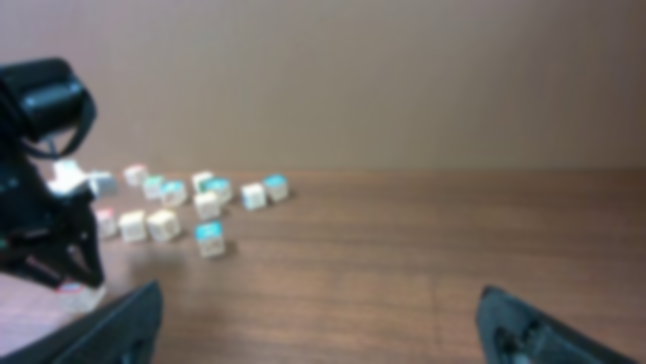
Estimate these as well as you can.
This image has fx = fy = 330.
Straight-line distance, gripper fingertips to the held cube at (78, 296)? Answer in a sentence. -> The separation between the fingertips and the held cube at (78, 296) measures 13.9 inches.
